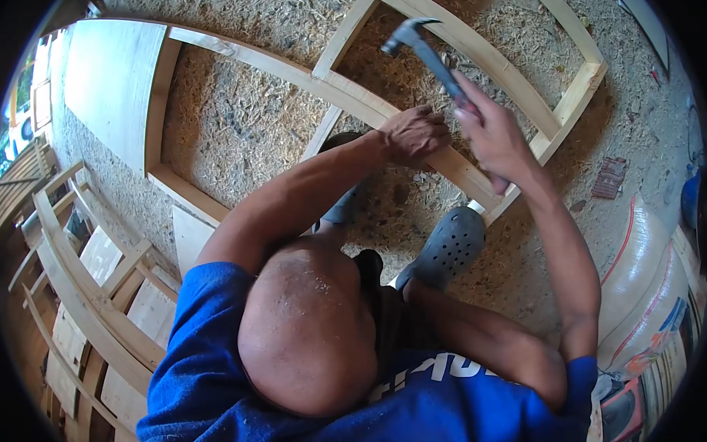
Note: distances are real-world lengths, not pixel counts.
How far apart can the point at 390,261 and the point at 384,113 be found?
41.6 centimetres

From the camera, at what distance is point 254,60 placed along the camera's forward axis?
353mm

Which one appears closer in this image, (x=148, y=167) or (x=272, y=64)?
(x=272, y=64)

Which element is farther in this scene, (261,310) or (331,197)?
(331,197)

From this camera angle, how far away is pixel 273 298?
149 mm

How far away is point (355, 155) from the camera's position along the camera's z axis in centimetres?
32.4

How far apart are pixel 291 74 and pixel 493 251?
679 mm

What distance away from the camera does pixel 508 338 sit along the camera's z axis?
8.57 inches

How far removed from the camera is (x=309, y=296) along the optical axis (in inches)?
6.14

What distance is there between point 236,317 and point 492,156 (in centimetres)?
31.2

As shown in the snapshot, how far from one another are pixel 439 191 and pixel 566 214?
1.109ft

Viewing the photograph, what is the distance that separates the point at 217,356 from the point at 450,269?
0.46 m

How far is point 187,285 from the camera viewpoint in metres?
0.17

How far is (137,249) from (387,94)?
1251 mm

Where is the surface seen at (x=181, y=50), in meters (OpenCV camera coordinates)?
(-0.463, -0.460, 0.384)

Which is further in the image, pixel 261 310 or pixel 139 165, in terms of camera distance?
pixel 139 165

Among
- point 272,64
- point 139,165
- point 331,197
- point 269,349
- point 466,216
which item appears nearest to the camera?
point 269,349

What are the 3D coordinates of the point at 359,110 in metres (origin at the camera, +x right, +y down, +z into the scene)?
(0.010, -0.196, 0.391)

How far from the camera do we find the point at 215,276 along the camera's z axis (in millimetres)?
172

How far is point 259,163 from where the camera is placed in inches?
21.79

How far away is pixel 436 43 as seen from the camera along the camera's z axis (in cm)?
34.2

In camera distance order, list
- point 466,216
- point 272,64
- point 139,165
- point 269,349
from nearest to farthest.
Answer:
point 269,349
point 272,64
point 466,216
point 139,165

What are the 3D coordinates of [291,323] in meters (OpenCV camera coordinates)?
(-0.040, 0.065, 0.138)
